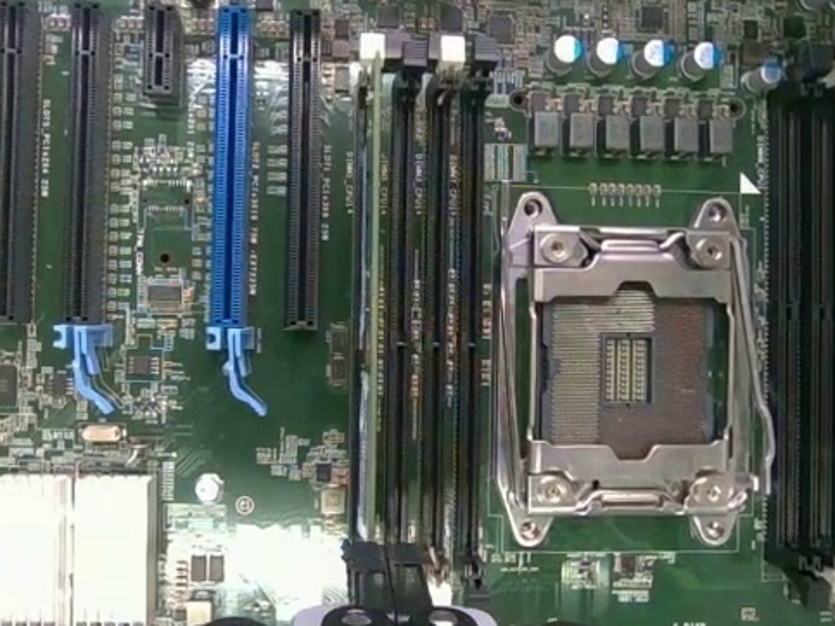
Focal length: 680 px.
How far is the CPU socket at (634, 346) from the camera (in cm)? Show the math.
Real size ≈ 8.3 cm
Endpoints: (634, 229), (634, 514)
Apparent size = 514 - 229 = 285 px
Depth = focal length · real size / apparent size = 680 · 8.3 / 285 = 19.8 cm
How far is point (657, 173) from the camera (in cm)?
20.3
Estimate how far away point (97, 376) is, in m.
0.195
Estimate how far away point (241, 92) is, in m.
0.192
